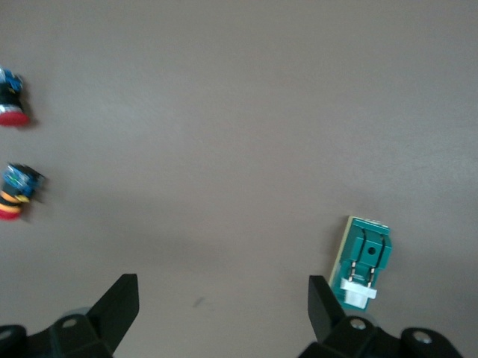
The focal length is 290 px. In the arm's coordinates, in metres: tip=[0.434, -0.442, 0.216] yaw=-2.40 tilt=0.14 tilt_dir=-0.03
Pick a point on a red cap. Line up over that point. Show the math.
Red cap: at (9, 118)
Going straight down, the gripper lands at: (251, 230)
Gap right in the image ≈ -0.332 m
Gap up in the image ≈ 0.157 m
Image right, in the arm's axes = (cos(yaw), sin(yaw)) = (cos(-2.40), sin(-2.40)) = (-0.737, -0.675)
Image up, in the arm's axes = (-sin(yaw), cos(yaw)) = (0.675, -0.737)
Move = gap right × image right + gap up × image up = -0.332 × (-0.737, -0.675) + 0.157 × (0.675, -0.737) = (0.351, 0.108) m
Goal = tip + move = (0.434, -0.442) + (0.351, 0.108) = (0.785, -0.334) m
Distance to move = √(0.351² + 0.108²) = 0.367 m
Already lined up (within 0.02 m)? 0.367 ≥ 0.02, so no
